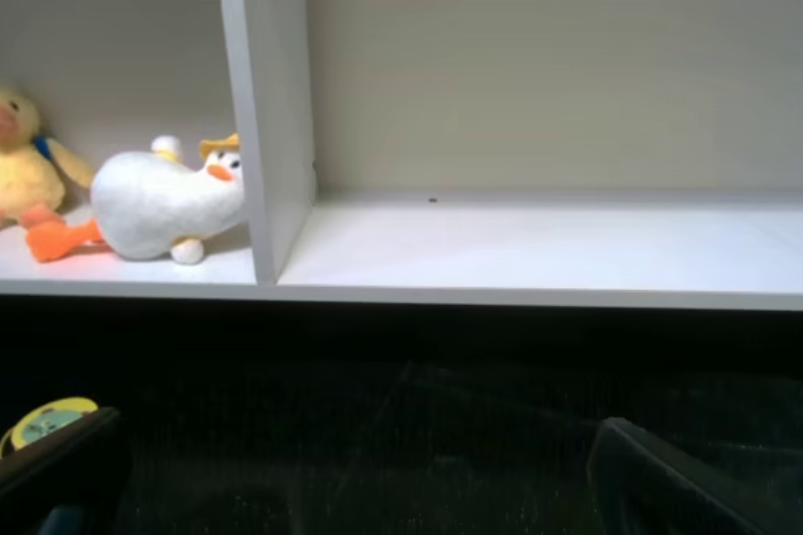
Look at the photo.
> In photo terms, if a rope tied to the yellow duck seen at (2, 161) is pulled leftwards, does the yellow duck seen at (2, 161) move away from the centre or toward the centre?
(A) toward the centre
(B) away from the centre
B
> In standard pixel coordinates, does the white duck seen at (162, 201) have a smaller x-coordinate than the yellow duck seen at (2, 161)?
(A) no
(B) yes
A
